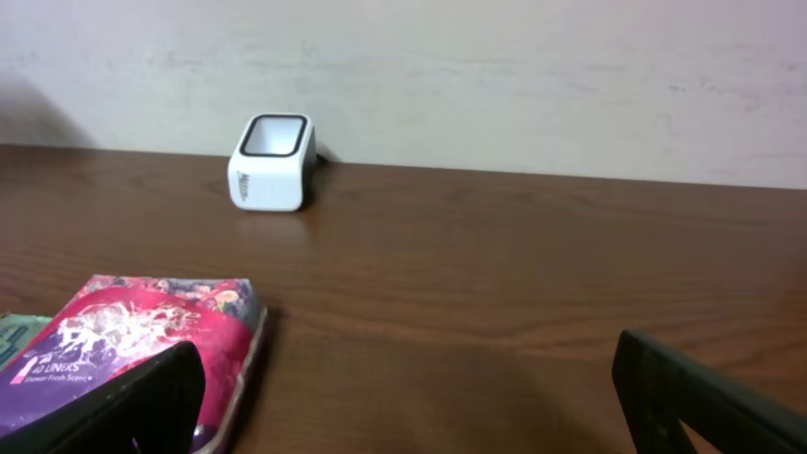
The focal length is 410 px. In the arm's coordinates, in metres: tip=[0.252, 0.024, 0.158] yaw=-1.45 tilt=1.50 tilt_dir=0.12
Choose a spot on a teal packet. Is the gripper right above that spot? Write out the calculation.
Teal packet: at (20, 327)
Where the gripper would land: below the image
Offset right in the image ≈ -0.263 m
Offset up in the image ≈ 0.144 m
Image right, in the arm's axes = (cos(yaw), sin(yaw)) = (cos(-1.45), sin(-1.45)) = (0.121, -0.993)
Image up, in the arm's axes = (-sin(yaw), cos(yaw)) = (0.993, 0.121)
Move = offset right * image right + offset up * image up = -0.263 * (0.121, -0.993) + 0.144 * (0.993, 0.121) = (0.111, 0.279) m
New position = tip + move = (0.252, 0.024) + (0.111, 0.279) = (0.363, 0.303) m
Length of the move = sqrt(0.111^2 + 0.279^2) = 0.300 m
Lined up (within 0.02 m)? 0.300 >= 0.02, so no
